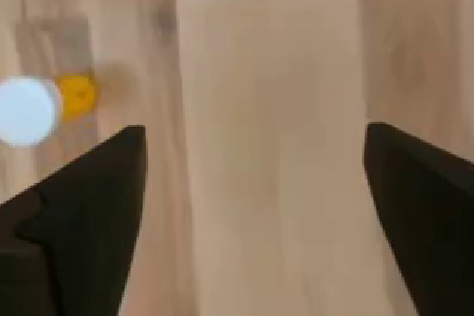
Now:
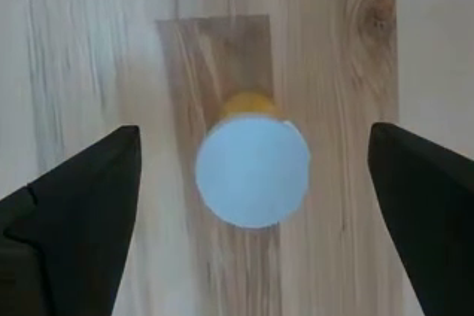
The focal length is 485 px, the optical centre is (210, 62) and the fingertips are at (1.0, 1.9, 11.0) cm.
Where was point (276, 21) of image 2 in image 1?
[94, 22]
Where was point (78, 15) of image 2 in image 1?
out of view
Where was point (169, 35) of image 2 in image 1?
[20, 34]
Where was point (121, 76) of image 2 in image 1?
out of view
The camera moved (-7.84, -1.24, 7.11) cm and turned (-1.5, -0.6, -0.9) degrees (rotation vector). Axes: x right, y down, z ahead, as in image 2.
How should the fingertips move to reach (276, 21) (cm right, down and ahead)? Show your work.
In image 1: (94, 22)
Lens distortion: small
With the camera's turn undone = (94, 22) rotated by (1.5, 0.6, 0.9) degrees = (100, 8)
Disparity in x = 100 - 276 = -176 px
Pixels from centre = 100 - 210 = -110 px
Depth = (focal length · move right - pixels from centre · move ahead) / disparity = (485 · (-7.84) - (-110) · 7.11) / (-176) = (-3802.4 - (-782.1)) / (-176) = -3020.3 / (-176) = 17.2 cm
Right of the camera = (x - centre x) · depth / focal length = (276 - 210) · 17.2 / 485 = 2.3 cm
Down from the camera = (y - centre y) · depth / focal length = (21 - 62) · 17.2 / 485 = -1.5 cm
From the fingertips = (right, down, depth) - fingertips = (2.3, -1.5, 17.2) - (1.0, 1.9, 11.0) = (1.3, -3.4, 6.2) cm
Between the fingers? no
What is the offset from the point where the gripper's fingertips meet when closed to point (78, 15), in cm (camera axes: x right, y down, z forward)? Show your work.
In image 1: out of view, so can't triangulate
Depth by eye ≈ 17.4 cm
Right of the camera = (x - centre x) · depth / focal length = (78 - 210) · 17.4 / 485 = -4.7 cm
Down from the camera = (y - centre y) · depth / focal length = (15 - 62) · 17.4 / 485 = -1.7 cm
From the fingertips = (right, down, depth) - fingertips = (-4.7, -1.7, 17.4) - (1.0, 1.9, 11.0) = (-5.7, -3.6, 6.4) cm
Between the fingers? no
